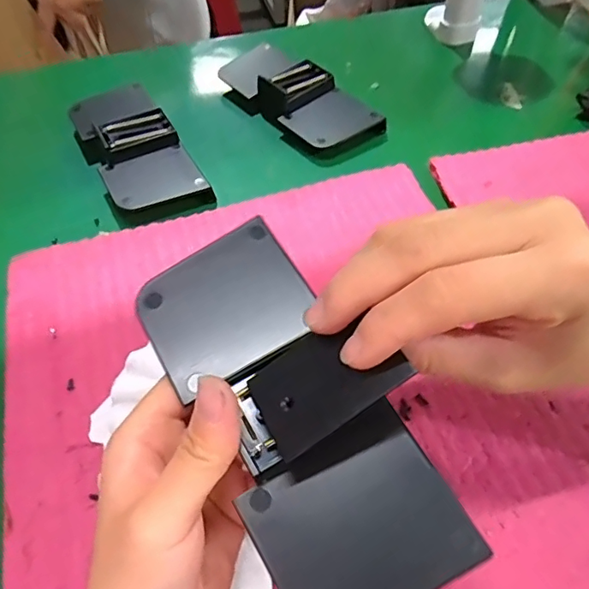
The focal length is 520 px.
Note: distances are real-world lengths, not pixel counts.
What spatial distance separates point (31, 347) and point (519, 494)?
0.976ft

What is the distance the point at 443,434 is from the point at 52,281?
0.275 metres

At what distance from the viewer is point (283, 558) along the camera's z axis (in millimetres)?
186

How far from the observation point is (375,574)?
18.6 centimetres

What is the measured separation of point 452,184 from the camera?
0.417m

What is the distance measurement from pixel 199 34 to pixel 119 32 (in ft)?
0.441

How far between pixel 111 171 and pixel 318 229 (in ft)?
0.552

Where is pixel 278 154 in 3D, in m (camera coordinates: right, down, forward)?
(-0.014, -0.122, 0.457)

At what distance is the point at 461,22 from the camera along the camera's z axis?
0.541m

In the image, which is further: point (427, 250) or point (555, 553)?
point (555, 553)

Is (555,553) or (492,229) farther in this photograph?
(555,553)

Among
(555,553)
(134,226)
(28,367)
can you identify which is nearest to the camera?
(555,553)

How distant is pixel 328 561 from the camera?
187 millimetres

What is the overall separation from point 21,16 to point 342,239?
565mm

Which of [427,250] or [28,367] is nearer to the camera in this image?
[427,250]

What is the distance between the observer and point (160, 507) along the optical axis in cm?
17.9

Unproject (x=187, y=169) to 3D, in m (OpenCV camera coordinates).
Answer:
(-0.086, -0.100, 0.417)

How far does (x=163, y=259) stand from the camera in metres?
0.376

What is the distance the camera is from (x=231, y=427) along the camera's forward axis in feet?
0.601

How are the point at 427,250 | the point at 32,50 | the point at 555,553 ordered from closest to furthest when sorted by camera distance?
the point at 427,250 → the point at 555,553 → the point at 32,50

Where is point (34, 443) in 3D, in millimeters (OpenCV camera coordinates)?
(-145, 84, 293)

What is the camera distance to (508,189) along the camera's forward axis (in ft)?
1.374

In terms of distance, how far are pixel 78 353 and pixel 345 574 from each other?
0.220m
